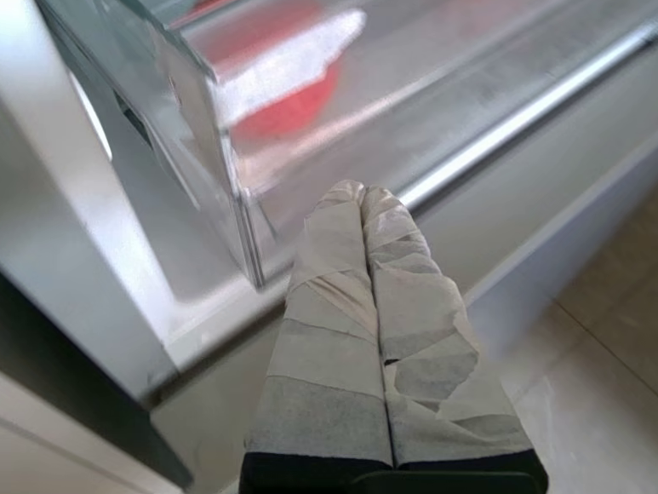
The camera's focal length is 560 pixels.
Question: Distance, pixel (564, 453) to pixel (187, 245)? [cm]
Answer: 96.2

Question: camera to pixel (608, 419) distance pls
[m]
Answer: 1.056

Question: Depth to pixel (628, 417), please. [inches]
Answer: 41.6

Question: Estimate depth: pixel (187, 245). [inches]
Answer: 11.5

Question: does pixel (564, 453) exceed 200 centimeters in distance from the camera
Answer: nope

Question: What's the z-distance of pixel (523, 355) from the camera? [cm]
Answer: 111.8

